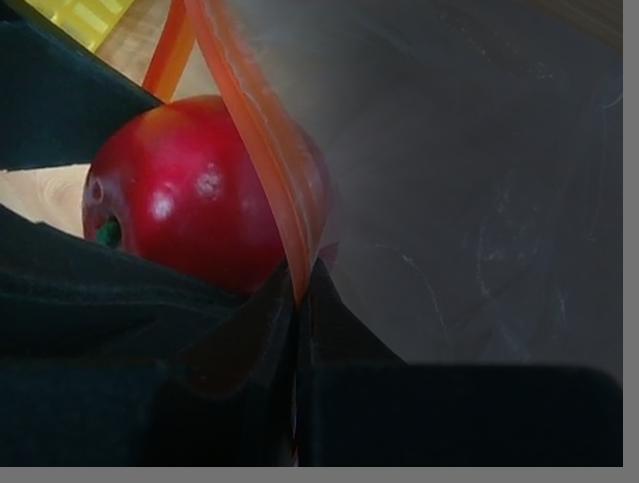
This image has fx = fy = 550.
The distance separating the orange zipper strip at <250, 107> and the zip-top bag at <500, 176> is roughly 22.3 cm.
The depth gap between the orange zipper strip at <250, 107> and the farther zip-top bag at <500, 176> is 18.4 cm.
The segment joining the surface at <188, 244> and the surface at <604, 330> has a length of 27.3 cm.
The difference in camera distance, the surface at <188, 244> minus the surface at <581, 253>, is -17.3 cm.
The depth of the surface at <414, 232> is 32.7 cm.
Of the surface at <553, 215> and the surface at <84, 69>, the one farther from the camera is the surface at <553, 215>.
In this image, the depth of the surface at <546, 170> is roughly 31.9 cm.
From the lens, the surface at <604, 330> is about 31.7 cm away.
